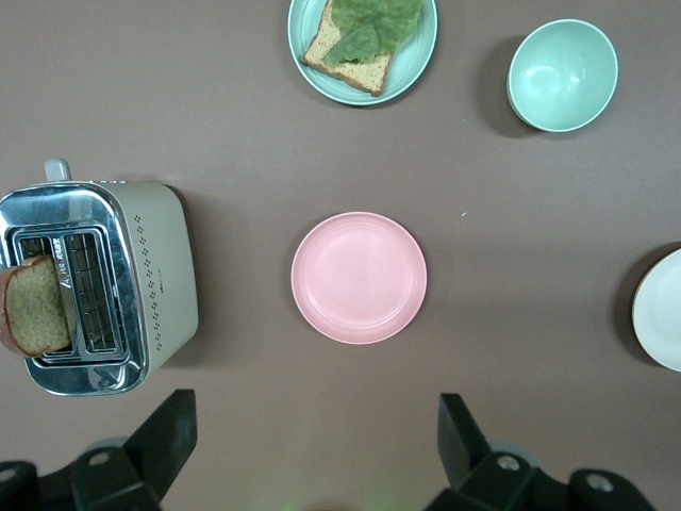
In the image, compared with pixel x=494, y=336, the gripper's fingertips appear lower.
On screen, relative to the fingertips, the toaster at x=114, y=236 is higher.
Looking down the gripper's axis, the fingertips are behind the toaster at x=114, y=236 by 29.6 centimeters.
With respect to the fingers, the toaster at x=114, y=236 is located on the left.
